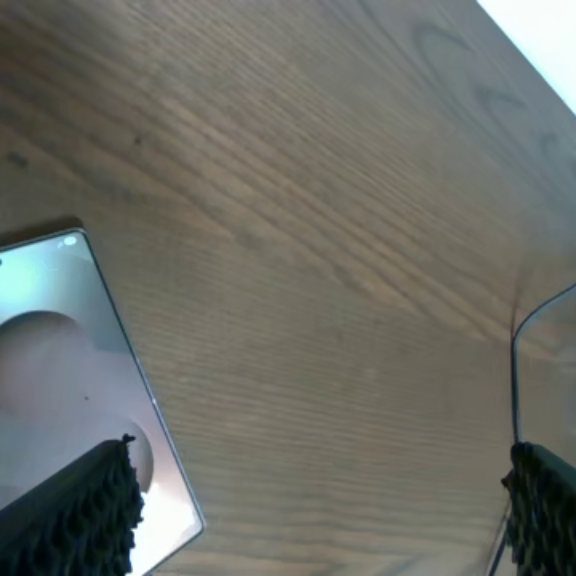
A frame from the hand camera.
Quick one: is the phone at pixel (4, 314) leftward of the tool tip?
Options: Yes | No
Yes

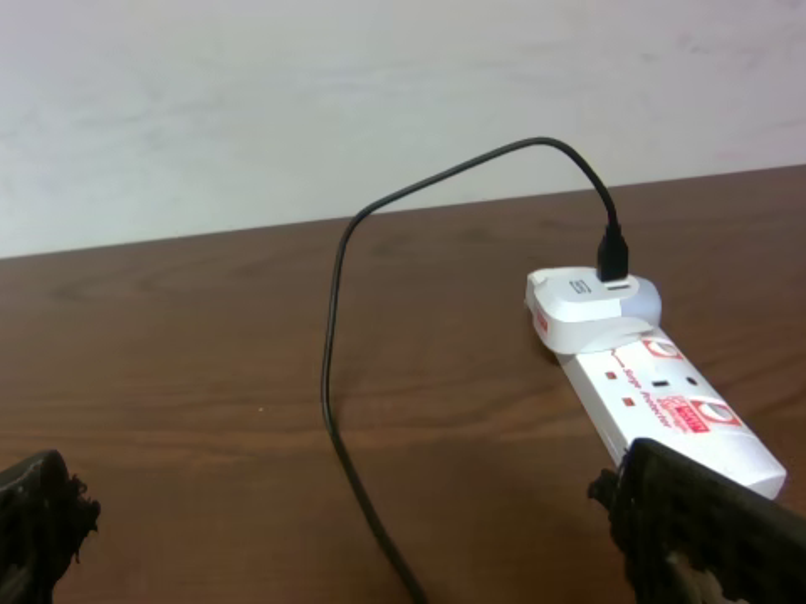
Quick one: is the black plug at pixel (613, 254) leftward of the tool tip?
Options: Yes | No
No

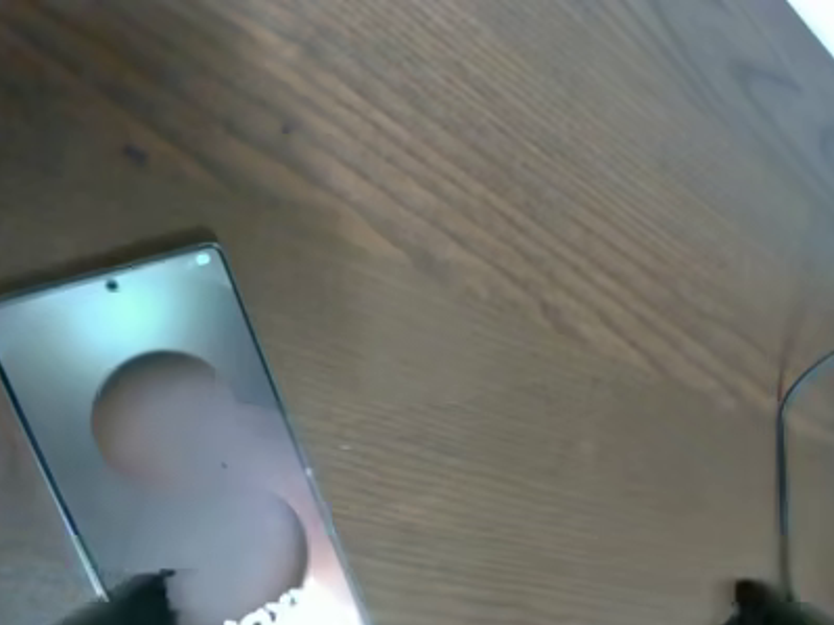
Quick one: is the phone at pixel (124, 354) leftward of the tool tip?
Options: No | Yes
Yes

